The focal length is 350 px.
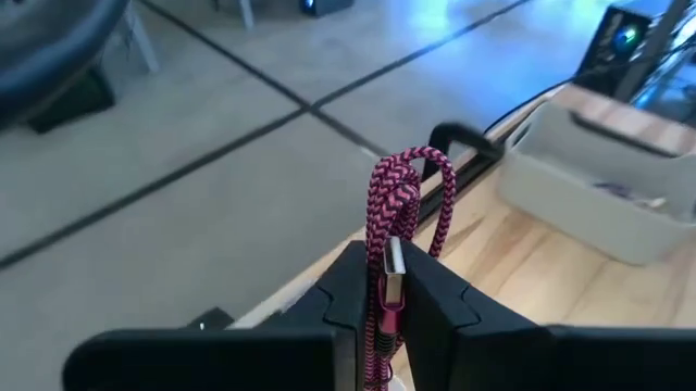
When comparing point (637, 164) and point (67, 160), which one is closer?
point (637, 164)

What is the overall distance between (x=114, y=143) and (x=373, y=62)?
165.3 cm

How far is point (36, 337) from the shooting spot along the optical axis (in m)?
1.164

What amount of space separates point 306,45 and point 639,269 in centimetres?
265.6

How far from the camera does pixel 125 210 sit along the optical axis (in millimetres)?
1549

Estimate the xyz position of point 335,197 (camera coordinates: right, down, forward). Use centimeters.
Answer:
(-6.7, -1.0, 156.5)

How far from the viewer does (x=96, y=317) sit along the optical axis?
3.956ft

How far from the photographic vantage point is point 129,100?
2190 mm

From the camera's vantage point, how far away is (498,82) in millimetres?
2167

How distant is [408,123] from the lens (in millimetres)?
1926

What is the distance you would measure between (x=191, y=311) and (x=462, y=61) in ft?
7.152

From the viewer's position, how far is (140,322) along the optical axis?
1190mm

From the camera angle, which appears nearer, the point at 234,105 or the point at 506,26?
the point at 234,105

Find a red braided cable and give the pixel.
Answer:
(400, 212)

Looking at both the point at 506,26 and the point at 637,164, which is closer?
the point at 637,164

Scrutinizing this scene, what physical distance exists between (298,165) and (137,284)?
0.832 meters

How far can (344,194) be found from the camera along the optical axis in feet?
5.165

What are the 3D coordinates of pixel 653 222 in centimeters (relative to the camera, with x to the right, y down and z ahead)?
(29.4, 2.2, 33.8)
